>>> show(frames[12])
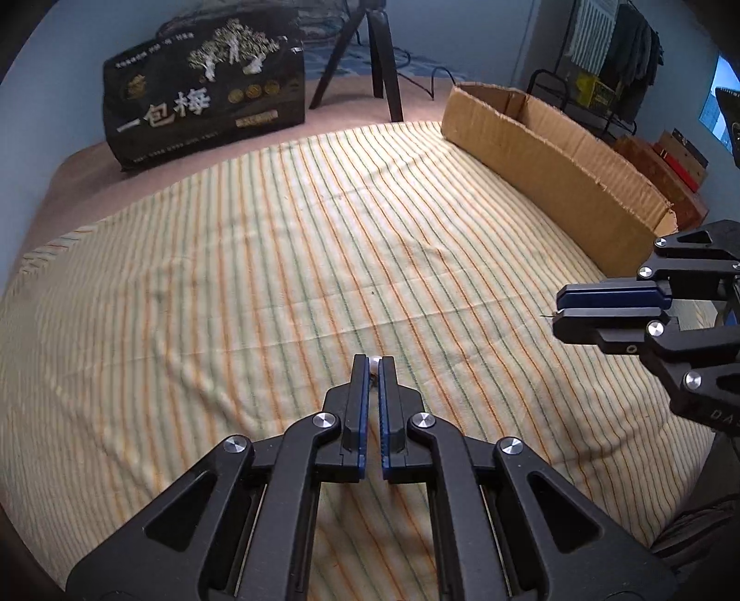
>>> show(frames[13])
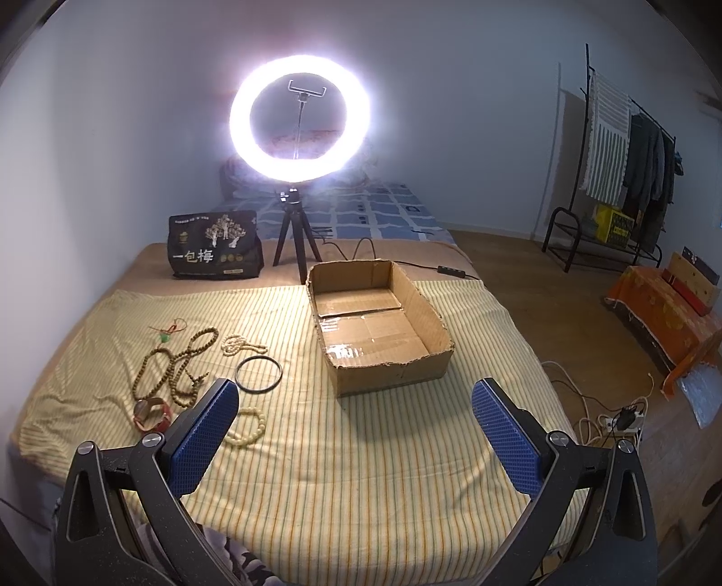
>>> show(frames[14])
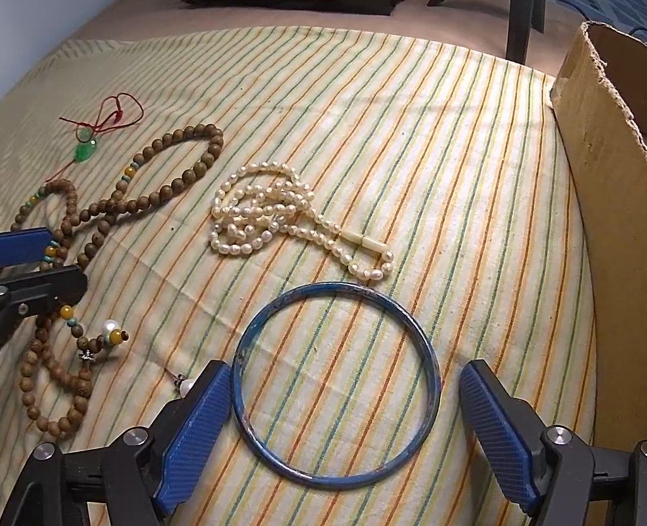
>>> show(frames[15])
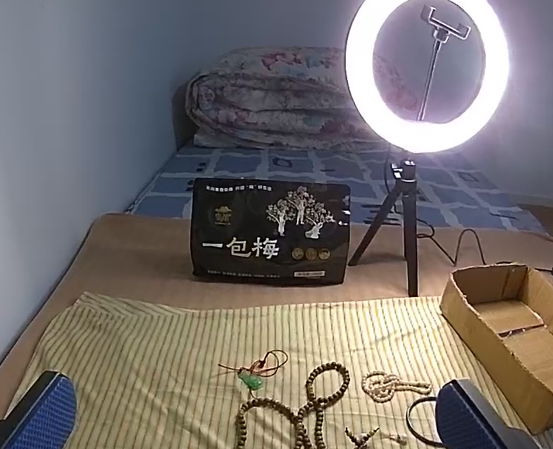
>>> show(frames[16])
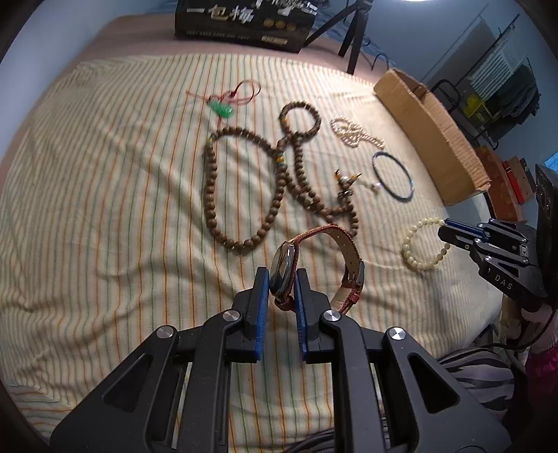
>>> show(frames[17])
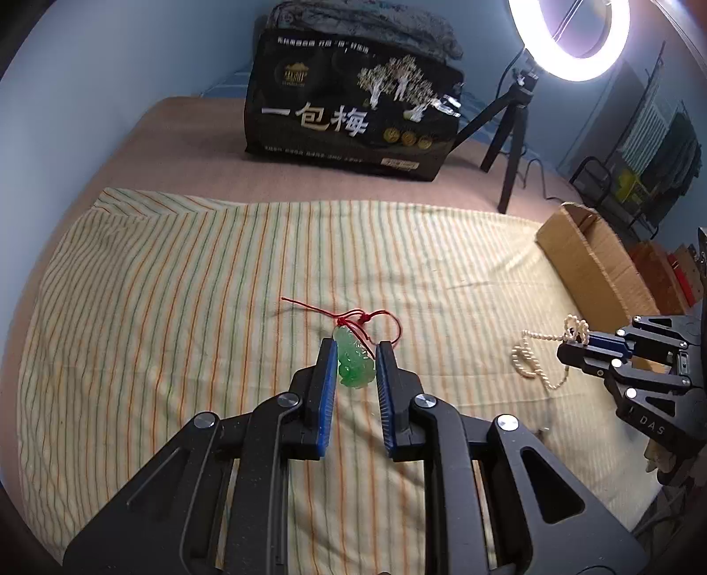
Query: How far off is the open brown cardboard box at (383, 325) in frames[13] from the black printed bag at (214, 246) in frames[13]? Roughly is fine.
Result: 414 mm.
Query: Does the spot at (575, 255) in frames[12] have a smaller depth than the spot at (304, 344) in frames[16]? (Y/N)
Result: N.
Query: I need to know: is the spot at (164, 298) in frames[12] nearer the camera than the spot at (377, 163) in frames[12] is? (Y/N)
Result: Y.
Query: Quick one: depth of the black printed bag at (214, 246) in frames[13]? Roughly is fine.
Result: 566 mm.
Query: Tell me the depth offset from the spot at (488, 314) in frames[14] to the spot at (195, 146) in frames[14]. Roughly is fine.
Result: 54 mm.
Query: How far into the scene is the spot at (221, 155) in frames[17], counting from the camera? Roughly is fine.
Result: 264 mm.
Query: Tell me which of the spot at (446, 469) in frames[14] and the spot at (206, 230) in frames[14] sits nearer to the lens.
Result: The spot at (446, 469) in frames[14].
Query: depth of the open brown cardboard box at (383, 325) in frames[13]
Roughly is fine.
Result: 474 mm.
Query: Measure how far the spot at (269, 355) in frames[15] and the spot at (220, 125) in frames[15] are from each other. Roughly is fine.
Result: 995 mm.
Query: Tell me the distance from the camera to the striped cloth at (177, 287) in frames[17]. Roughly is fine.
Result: 161 mm.
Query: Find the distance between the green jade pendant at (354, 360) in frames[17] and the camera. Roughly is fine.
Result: 120 mm.
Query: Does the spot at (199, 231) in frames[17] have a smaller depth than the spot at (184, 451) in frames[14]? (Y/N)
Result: N.
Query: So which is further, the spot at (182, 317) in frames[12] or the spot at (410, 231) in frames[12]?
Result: The spot at (410, 231) in frames[12].
